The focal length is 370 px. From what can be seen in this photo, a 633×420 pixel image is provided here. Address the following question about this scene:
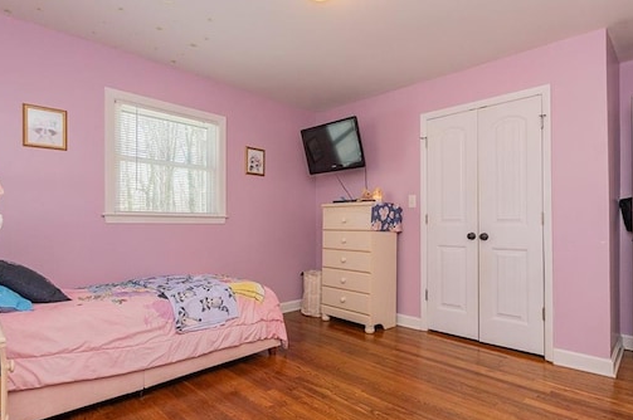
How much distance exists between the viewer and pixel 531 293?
8.92ft

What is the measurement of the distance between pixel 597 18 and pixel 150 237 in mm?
3688

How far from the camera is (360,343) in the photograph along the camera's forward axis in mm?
3065

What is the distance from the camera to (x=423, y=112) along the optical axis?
138 inches

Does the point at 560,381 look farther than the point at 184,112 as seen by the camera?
No

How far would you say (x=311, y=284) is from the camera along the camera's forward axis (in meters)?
4.02

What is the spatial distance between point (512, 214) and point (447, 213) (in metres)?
0.58

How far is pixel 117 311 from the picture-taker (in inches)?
86.0

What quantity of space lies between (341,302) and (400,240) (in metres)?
0.86

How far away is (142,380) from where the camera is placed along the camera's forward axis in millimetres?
2243

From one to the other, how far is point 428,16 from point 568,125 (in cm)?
129

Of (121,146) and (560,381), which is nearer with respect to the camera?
(560,381)

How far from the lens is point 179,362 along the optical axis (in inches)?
94.2

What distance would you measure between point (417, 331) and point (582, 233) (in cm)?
164

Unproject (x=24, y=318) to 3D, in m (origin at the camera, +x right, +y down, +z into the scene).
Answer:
(-1.42, 0.54, 1.93)

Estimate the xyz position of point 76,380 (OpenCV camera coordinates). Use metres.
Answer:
(-1.23, 0.88, 2.00)

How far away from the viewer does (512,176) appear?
9.36 feet

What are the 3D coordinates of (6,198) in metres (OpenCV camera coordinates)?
(-2.04, -0.08, 2.63)

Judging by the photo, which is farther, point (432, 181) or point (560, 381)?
point (432, 181)

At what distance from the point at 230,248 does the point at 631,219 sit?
137 inches

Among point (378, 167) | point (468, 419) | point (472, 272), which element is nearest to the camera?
point (468, 419)

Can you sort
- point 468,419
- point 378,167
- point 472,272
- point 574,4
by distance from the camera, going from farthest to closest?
point 378,167 → point 472,272 → point 574,4 → point 468,419

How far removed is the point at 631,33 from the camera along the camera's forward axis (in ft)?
8.03
